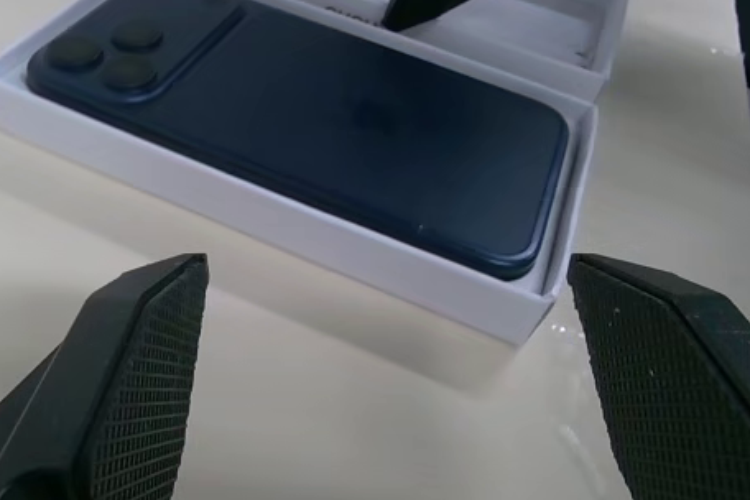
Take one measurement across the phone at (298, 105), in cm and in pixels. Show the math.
Physical size ≈ 15.5 cm
Edge pixels: (78, 22), (551, 202)
Size in pixels = √((551 - 78)² + (202 - 22)²) = 506 px
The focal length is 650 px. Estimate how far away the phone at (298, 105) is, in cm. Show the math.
Distance from the camera = focal length · physical size / size in pixels = 650 · 15.5 / 506 = 19.9 cm
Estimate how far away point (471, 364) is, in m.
0.164
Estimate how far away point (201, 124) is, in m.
0.183
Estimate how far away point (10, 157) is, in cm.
18.6
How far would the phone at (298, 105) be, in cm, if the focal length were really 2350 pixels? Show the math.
Distance from the camera = focal length · physical size / size in pixels = 2350 · 15.5 / 506 = 72.0 cm
